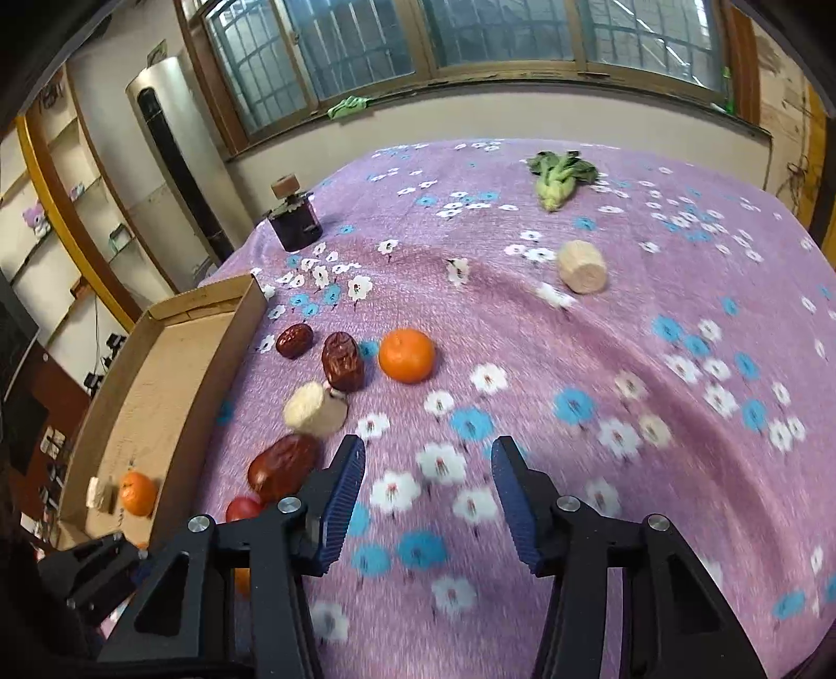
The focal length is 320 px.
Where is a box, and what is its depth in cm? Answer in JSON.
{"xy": [152, 413], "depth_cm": 22.7}
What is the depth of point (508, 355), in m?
0.189
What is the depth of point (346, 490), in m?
0.093
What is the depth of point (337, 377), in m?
0.191
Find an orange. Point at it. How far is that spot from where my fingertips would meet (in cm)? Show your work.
Where the fingertips would meet: at (429, 448), depth ≈ 12.9 cm
Orange: at (407, 352), depth ≈ 18.4 cm
Forward = object depth - fingertip depth = 18.4 - 12.9 = 5.5 cm
Right of the fingertips ≈ -1.2 cm
Down from the fingertips ≈ -4.1 cm
Straight-line distance = √(forward² + right² + down²) = √(5.5² + (-1.2)² + (-4.1)²) = 7.0 cm
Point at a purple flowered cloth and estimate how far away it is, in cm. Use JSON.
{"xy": [677, 392], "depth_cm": 12.4}
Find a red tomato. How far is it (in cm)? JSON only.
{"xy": [242, 507], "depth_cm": 13.5}
